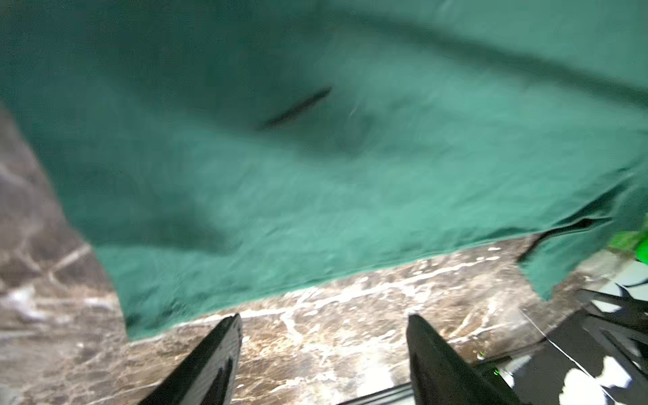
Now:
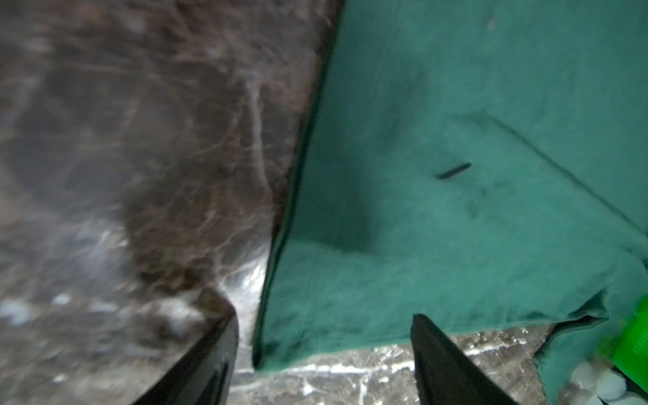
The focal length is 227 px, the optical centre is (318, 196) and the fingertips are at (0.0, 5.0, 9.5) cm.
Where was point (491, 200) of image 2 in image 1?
[389, 127]
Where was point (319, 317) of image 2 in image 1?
[189, 285]
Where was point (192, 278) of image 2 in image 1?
[12, 279]
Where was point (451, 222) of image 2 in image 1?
[325, 167]
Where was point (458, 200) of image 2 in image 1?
[322, 142]
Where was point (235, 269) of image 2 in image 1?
[56, 263]
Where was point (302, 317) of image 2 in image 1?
[165, 289]
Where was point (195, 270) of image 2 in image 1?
[9, 273]
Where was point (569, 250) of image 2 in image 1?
[553, 155]
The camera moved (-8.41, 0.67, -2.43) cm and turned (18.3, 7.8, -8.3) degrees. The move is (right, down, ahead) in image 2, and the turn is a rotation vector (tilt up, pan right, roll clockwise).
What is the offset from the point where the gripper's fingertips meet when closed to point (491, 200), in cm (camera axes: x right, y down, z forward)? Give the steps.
Same point in image 1: (389, 127)
Lens distortion: small
Corrected for the turn = (389, 127) rotated by (-18.3, -7.8, 8.3) degrees = (358, 210)
Shift in x = 358 - 491 = -133 px
Pixels from centre = 358 - 318 = 40 px
Depth = (focal length * move right - pixels from centre * move ahead) / shift = (227 * (-8.41) - 40 * (-2.43)) / (-133) = (-1909.07 - (-97.2)) / (-133) = -1811.87 / (-133) = 13.6 cm
Right of the camera = (x - centre x) * depth / focal length = (491 - 318) * 13.6 / 227 = 10.4 cm
Down from the camera = (y - centre y) * depth / focal length = (200 - 196) * 13.6 / 227 = 0.2 cm
From the fingertips = (right, down, depth) - fingertips = (10.4, 0.2, 13.6) - (0.0, 5.0, 9.5) = (10.4, -4.8, 4.1) cm
If I closed now, would that point be between the fingertips? no
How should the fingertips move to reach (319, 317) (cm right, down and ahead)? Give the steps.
Same point in image 1: (189, 285)
Lens distortion: small
Corrected for the turn = (189, 285) rotated by (-18.3, -7.8, 8.3) degrees = (89, 370)
Shift in x = 89 - 319 = -230 px
Pixels from centre = 89 - 318 = -229 px
Depth = (focal length * move right - pixels from centre * move ahead) / shift = (227 * (-8.41) - (-229) * (-2.43)) / (-230) = (-1909.07 - 556.47) / (-230) = -2465.54 / (-230) = 10.7 cm
Right of the camera ~ 0.1 cm
Down from the camera ~ 5.3 cm
From the fingertips = (right, down, depth) - fingertips = (0.1, 5.3, 10.7) - (0.0, 5.0, 9.5) = (0.1, 0.3, 1.2) cm
If I closed now, would that point be between the fingertips? maybe
